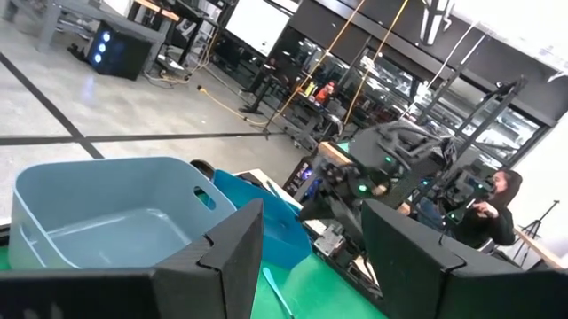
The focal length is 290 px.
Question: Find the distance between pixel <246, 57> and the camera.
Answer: 525 centimetres

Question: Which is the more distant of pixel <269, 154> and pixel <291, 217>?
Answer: pixel <269, 154>

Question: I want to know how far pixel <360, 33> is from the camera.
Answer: 453 centimetres

